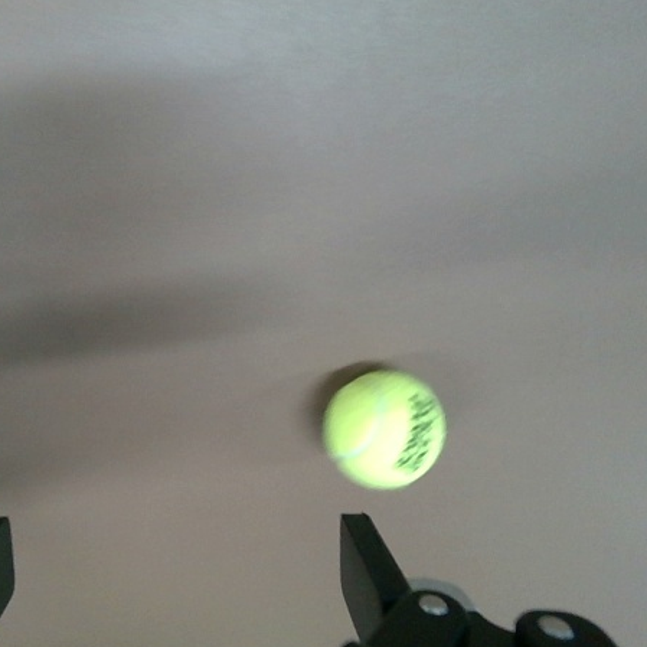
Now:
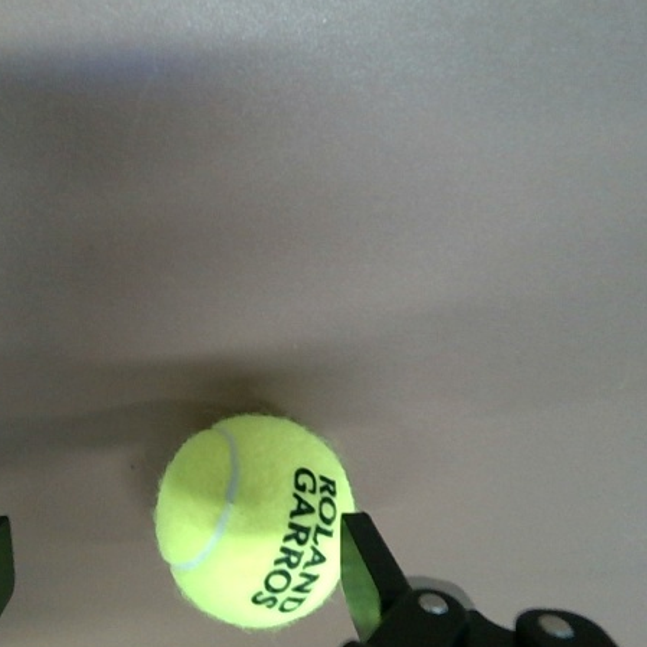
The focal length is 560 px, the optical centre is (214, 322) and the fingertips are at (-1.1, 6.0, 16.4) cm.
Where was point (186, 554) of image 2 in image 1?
[352, 447]
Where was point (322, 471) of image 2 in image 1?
[424, 396]
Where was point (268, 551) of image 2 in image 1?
[401, 438]
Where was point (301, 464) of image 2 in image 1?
[413, 393]
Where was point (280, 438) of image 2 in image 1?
[400, 381]
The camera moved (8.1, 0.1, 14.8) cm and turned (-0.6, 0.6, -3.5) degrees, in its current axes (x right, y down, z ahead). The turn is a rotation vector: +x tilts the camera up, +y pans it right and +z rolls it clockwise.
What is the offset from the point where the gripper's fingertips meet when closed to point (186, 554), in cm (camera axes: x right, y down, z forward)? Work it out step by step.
Same point in image 1: (352, 447)
Lens distortion: small
With the camera's turn undone = (352, 447) rotated by (0.6, -0.6, 3.5) degrees = (338, 449)
Disparity in x = 338 − 186 = 152 px
Pixels from centre = 338 − 214 = 124 px
Depth = (focal length × move right − pixels from centre × move ahead) / disparity = (560 × 8.1 − 124 × 14.8) / 152 = (4536 − 1835.2) / 152 = 2700.8 / 152 = 17.8 cm
Right of the camera = (x − centre x) × depth / focal length = (186 − 214) × 17.8 / 560 = -0.9 cm
Down from the camera = (y − centre y) × depth / focal length = (554 − 322) × 17.8 / 560 = 7.4 cm
Offset = (right, down, depth) − fingertips = (-0.9, 7.4, 17.8) − (-1.1, 6.0, 16.4) = (0.2, 1.4, 1.4) cm
Is that point where the fingertips would close? maybe
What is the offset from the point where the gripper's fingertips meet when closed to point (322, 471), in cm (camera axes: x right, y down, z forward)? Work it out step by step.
Same point in image 1: (424, 396)
Lens distortion: small
With the camera's turn undone = (424, 396) rotated by (0.6, -0.6, 3.5) degrees = (412, 402)
Disparity in x = 412 − 322 = 90 px
Pixels from centre = 412 − 214 = 198 px
Depth = (focal length × move right − pixels from centre × move ahead) / disparity = (560 × 8.1 − 198 × 14.8) / 90 = (4536 − 2930.4) / 90 = 1605.6 / 90 = 17.8 cm
Right of the camera = (x − centre x) × depth / focal length = (322 − 214) × 17.8 / 560 = 3.4 cm
Down from the camera = (y − centre y) × depth / focal length = (471 − 322) × 17.8 / 560 = 4.7 cm
Offset = (right, down, depth) − fingertips = (3.4, 4.7, 17.8) − (-1.1, 6.0, 16.4) = (4.5, -1.3, 1.4) cm
Is that point where the fingertips would close? no
